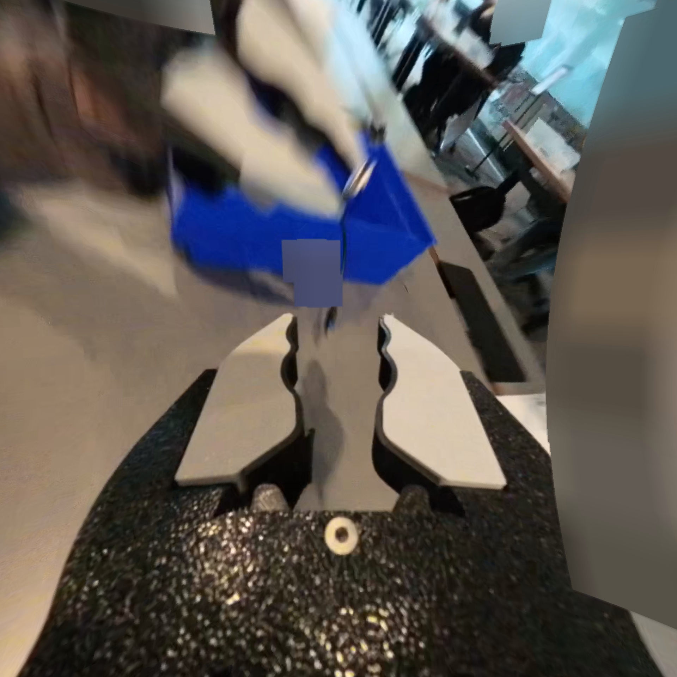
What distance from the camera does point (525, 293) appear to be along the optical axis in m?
2.475

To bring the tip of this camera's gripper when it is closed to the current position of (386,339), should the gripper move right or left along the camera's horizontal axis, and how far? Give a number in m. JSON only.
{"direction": "right", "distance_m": 0.019}

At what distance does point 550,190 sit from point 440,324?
68.62 inches

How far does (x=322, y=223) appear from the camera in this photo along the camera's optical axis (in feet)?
0.927

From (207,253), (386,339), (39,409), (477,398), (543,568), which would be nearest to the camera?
(543,568)

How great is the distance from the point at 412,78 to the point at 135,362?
5.356m

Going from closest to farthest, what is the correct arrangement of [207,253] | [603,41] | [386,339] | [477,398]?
1. [477,398]
2. [386,339]
3. [207,253]
4. [603,41]

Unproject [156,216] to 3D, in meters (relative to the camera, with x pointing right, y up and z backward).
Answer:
(-0.200, 0.134, -0.312)

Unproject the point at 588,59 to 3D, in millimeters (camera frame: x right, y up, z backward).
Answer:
(3007, 3363, -3419)

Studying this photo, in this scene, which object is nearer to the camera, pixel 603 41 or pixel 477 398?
pixel 477 398

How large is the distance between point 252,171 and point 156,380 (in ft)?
0.619

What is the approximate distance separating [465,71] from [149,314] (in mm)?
3497

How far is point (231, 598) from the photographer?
4.3 centimetres

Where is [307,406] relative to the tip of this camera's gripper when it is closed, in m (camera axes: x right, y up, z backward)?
(-0.031, -0.077, -0.140)

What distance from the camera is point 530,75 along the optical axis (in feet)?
12.961

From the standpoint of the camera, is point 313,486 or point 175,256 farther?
point 175,256

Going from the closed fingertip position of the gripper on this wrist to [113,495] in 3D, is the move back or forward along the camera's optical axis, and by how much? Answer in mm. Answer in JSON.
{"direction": "back", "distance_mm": 85}

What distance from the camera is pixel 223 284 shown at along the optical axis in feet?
1.013

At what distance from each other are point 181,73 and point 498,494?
0.610 ft

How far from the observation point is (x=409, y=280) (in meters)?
0.479

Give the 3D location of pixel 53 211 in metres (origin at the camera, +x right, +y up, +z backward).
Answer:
(-0.265, 0.118, -0.264)

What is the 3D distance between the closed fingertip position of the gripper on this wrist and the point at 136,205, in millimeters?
303

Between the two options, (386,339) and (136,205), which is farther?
(136,205)

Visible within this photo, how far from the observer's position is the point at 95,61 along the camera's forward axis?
0.111 m

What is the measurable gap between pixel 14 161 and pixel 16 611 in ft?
0.878

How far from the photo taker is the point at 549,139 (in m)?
1.707

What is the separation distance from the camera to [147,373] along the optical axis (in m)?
0.235
